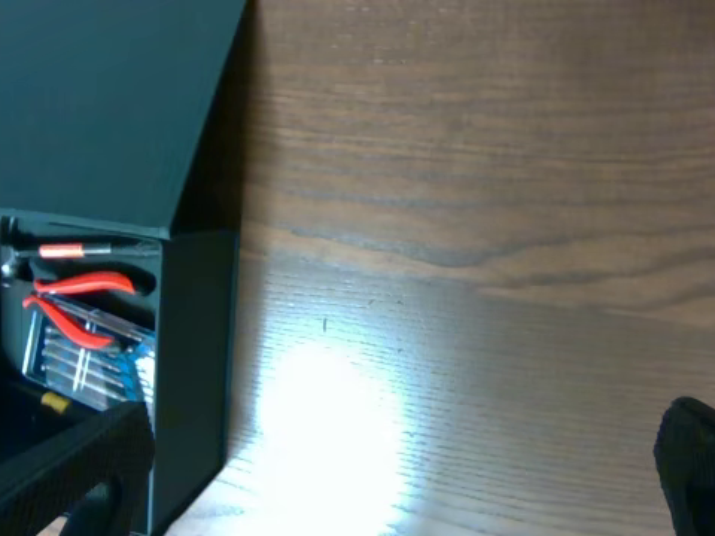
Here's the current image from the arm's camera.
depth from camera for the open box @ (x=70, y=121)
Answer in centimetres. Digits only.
29.0

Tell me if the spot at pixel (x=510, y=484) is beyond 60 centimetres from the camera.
no

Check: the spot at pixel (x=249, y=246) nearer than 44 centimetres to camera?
yes

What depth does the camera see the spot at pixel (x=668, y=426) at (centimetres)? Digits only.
8.0

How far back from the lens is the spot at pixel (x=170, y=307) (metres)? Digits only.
0.273

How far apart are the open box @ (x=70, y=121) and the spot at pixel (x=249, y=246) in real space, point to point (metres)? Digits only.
0.127

